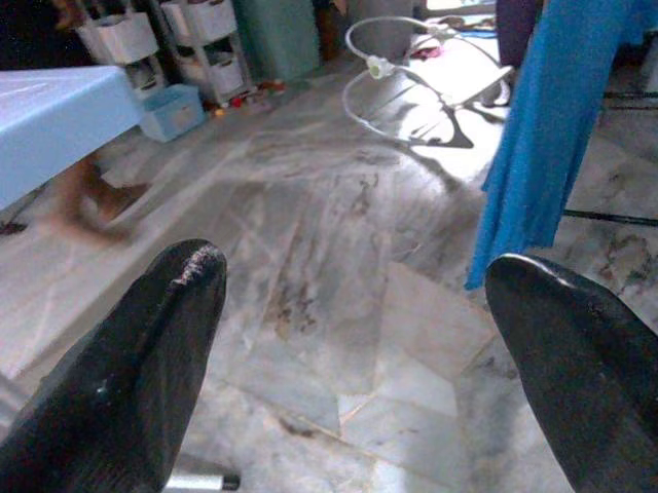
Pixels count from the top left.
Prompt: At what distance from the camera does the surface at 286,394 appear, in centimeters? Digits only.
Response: 87.1

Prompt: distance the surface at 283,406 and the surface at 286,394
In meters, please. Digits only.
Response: 0.025

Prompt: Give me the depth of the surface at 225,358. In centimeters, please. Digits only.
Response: 95.9

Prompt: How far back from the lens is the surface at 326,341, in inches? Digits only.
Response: 37.5

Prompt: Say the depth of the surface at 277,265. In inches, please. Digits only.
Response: 46.1

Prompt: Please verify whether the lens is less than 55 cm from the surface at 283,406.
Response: no

